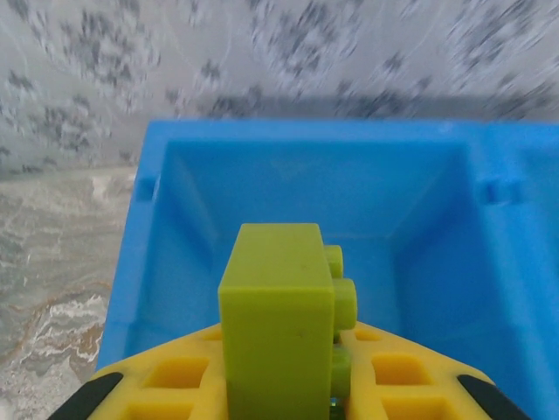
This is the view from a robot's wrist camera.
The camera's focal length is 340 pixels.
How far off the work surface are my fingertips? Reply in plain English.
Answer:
To bring its tips level with the work surface, the hand must descend 13.6 centimetres.
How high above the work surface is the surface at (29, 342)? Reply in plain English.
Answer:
The surface at (29, 342) is 0.0 centimetres above the work surface.
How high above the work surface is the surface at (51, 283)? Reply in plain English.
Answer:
The surface at (51, 283) is 0.0 centimetres above the work surface.
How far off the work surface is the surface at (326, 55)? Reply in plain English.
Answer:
Relative to the work surface, the height of the surface at (326, 55) is 8.7 centimetres.
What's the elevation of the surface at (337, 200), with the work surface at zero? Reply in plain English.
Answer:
Measured up from the work surface, the surface at (337, 200) is at 6.1 centimetres.
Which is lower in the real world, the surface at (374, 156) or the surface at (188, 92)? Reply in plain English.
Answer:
The one that's lower is the surface at (188, 92).
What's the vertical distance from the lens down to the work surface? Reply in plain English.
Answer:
The lens's height over the work surface is 23.4 centimetres.
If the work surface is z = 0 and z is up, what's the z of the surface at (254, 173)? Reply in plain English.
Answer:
Measured up from the work surface, the surface at (254, 173) is at 8.7 centimetres.
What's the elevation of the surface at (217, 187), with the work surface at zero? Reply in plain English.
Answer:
The surface at (217, 187) is 7.5 centimetres above the work surface.
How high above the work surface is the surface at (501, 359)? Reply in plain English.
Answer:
Measured up from the work surface, the surface at (501, 359) is at 10.0 centimetres.
